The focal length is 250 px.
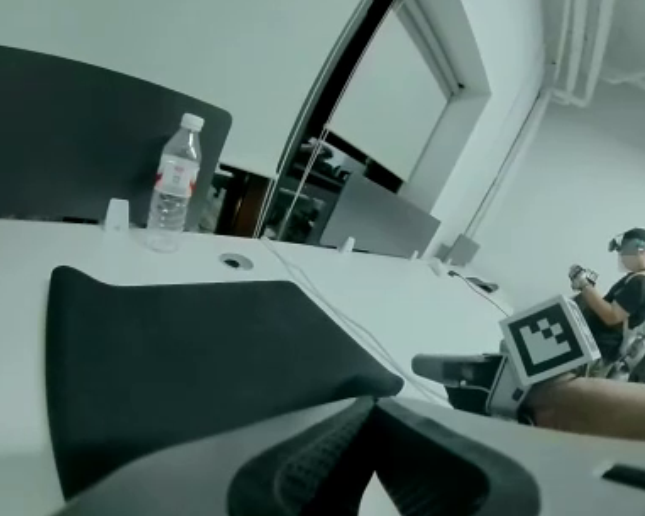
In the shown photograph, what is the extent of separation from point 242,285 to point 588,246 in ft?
9.230

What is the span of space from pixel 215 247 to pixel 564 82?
9.996 feet

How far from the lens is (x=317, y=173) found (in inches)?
39.28

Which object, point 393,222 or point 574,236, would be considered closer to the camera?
point 393,222

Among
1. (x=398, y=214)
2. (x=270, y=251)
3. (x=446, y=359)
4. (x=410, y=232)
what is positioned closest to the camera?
(x=446, y=359)

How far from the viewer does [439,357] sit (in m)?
0.252

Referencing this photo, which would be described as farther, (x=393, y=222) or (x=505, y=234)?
(x=505, y=234)

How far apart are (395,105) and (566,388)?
47.59 inches

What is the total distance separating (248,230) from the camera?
3.094ft

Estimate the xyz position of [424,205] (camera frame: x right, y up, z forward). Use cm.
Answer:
(56.9, 30.9, 137.1)

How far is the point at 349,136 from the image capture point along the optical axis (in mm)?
984

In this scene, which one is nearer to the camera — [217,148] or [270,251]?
[217,148]

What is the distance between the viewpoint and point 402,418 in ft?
0.255

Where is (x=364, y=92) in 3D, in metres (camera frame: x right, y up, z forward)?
(0.142, 0.650, 0.905)

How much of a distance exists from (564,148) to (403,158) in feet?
6.542

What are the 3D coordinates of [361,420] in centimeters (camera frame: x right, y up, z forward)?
(1.3, -6.5, 9.0)

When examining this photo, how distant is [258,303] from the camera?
407 mm

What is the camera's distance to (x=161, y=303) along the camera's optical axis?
1.044 ft

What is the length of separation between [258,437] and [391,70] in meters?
1.227

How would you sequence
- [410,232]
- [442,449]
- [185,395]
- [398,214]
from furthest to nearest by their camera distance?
1. [410,232]
2. [398,214]
3. [185,395]
4. [442,449]

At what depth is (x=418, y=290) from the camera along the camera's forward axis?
83.2cm

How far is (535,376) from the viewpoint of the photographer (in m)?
0.154

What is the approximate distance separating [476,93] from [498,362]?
1.593 m
